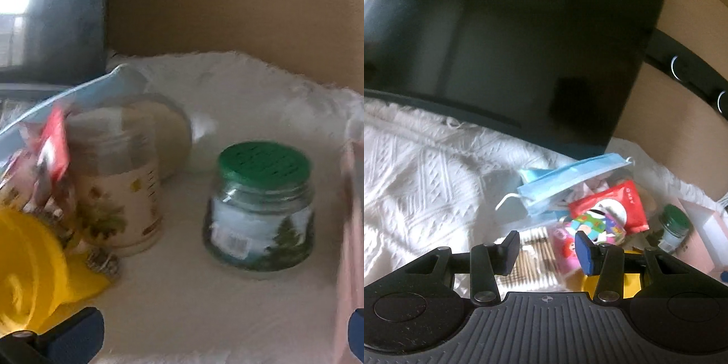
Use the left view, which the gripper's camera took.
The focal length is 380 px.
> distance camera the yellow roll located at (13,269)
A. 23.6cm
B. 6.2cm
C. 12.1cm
A.
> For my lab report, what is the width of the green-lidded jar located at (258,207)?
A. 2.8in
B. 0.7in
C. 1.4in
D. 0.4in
A.
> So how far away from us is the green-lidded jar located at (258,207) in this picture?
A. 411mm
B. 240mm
B.
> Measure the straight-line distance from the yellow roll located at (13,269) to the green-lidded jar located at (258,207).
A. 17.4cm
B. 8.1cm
A.
